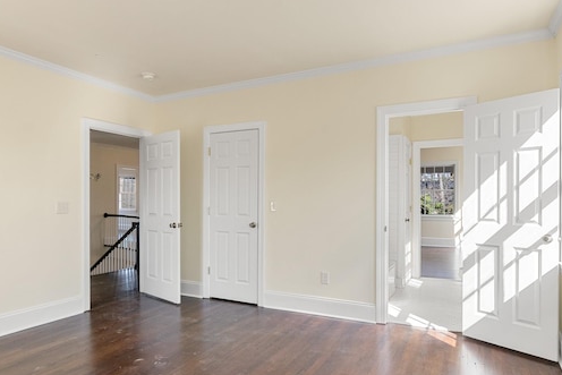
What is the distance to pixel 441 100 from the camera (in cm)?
357

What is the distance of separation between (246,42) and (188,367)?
2.70m

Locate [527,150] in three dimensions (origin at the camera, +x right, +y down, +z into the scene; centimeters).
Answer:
(193, -29, 297)

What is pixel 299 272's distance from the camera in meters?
4.19

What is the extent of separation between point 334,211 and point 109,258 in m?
5.09

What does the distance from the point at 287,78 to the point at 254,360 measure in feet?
9.56

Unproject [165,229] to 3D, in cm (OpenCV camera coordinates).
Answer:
(-140, 52, 465)

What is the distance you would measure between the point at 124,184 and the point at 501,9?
7.48 meters

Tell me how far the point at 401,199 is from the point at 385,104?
201cm

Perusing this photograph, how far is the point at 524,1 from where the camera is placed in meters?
2.73

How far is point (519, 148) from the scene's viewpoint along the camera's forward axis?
9.88 feet

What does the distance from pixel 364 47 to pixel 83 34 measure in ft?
7.91

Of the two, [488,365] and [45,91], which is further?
[45,91]

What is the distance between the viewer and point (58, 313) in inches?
154

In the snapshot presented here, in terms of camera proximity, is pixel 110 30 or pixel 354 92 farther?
pixel 354 92

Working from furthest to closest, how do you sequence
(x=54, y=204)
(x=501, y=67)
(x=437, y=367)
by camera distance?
1. (x=54, y=204)
2. (x=501, y=67)
3. (x=437, y=367)

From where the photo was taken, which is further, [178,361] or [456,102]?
[456,102]

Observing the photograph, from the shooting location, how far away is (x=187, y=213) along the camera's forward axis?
16.3 feet

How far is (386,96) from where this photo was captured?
12.5 feet

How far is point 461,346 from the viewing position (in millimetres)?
3126

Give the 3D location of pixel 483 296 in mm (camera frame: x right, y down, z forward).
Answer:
(1711, 922, 3159)

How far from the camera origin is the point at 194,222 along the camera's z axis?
491 centimetres

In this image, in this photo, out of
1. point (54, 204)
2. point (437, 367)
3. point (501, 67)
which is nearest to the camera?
point (437, 367)
